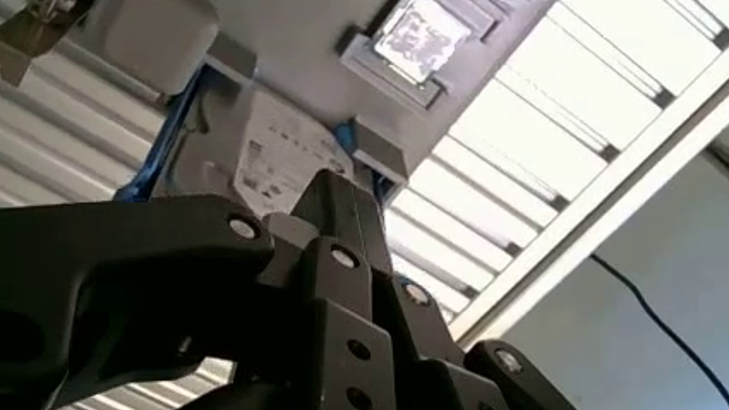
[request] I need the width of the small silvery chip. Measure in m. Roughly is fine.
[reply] 0.04 meters.
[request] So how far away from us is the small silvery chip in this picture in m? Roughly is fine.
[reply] 0.33 meters.
